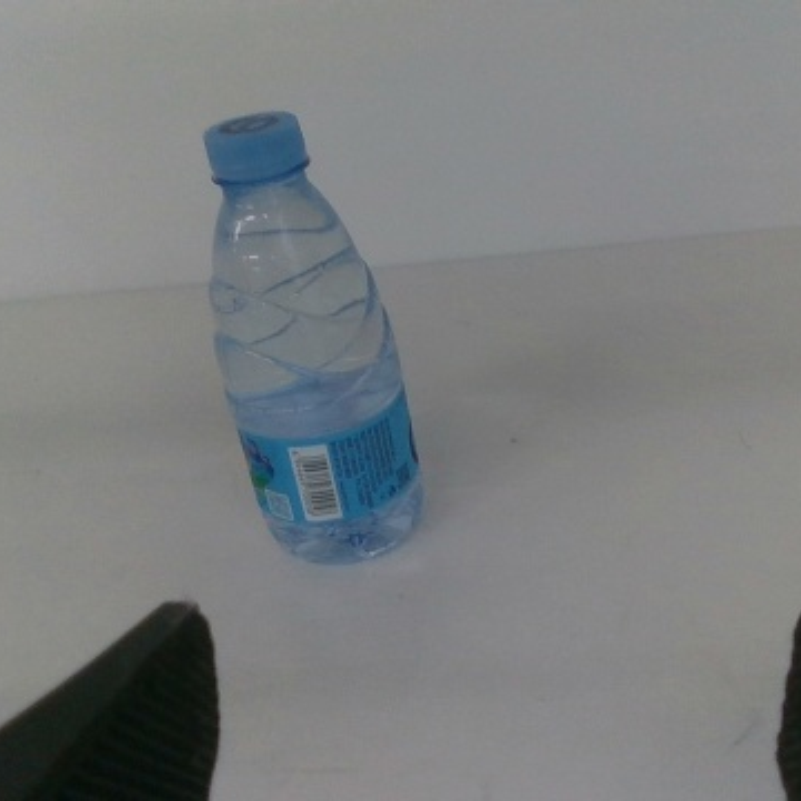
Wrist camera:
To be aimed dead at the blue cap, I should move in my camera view up.
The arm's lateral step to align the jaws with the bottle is 0.056 meters left.
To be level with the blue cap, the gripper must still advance 0.222 meters.
